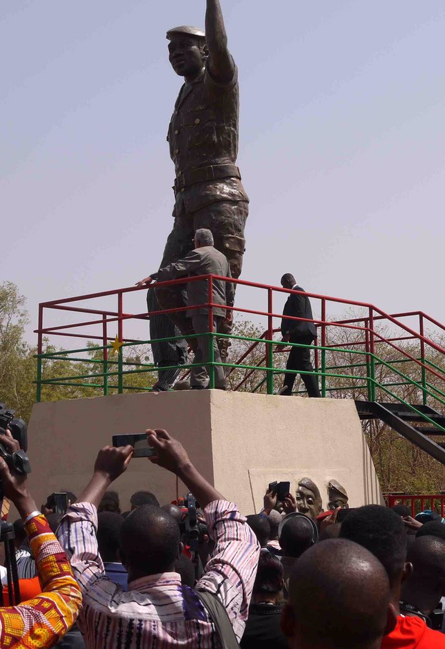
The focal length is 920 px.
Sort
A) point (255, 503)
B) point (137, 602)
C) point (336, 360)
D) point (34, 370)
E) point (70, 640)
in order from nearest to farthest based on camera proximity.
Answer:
point (137, 602) < point (70, 640) < point (255, 503) < point (336, 360) < point (34, 370)

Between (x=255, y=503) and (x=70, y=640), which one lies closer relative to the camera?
(x=70, y=640)

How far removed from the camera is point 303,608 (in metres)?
2.05

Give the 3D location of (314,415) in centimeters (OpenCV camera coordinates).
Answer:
(118, 117, 1183)

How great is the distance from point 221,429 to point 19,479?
784 cm

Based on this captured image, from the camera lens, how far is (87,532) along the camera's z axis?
3.23m

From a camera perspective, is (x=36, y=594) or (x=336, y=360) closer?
(x=36, y=594)

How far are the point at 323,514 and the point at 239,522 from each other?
467 centimetres

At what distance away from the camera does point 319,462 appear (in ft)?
38.4

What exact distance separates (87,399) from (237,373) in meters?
19.3

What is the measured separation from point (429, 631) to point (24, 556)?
9.25ft

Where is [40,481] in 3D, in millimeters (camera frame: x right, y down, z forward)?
(-2340, 2015, 11852)

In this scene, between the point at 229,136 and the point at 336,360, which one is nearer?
the point at 229,136

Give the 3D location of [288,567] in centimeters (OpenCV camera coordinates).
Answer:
(35, 130, 494)

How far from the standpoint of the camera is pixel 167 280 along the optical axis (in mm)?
11251

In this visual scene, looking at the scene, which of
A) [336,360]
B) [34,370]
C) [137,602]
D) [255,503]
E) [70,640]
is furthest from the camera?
[34,370]

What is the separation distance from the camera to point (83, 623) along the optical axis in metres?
3.02

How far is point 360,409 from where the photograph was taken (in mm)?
12937

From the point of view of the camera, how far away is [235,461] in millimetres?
10567

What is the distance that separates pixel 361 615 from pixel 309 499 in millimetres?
9259

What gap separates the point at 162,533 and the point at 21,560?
77.4 inches

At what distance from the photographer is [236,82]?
478 inches

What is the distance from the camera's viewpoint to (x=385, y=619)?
209 cm
